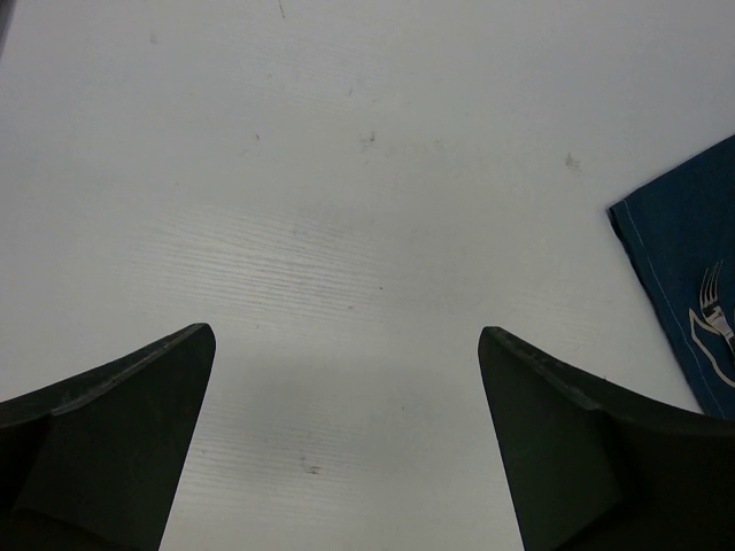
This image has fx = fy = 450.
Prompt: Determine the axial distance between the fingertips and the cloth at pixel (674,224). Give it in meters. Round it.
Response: about 0.24 m

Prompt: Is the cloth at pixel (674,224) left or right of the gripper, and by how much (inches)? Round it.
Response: 12 in to the right

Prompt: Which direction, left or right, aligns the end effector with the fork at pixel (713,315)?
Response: right

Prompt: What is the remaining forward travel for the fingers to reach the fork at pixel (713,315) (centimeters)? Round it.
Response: about 17 cm

